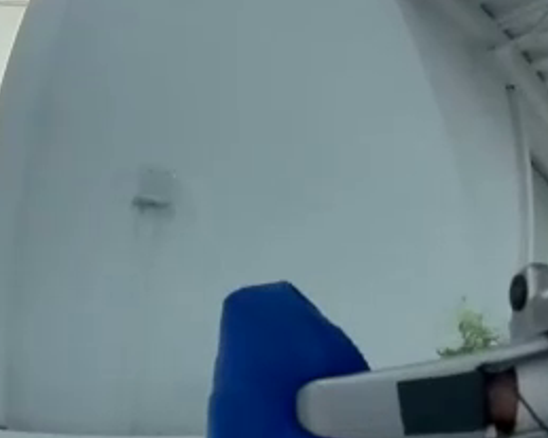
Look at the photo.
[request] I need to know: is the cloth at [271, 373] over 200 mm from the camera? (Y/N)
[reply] N.
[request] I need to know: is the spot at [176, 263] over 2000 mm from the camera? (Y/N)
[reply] N.
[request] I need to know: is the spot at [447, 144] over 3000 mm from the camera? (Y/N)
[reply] N.
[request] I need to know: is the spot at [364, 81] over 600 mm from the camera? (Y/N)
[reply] Y.
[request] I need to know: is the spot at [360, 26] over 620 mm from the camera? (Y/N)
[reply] Y.
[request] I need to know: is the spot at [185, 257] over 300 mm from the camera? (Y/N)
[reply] Y.
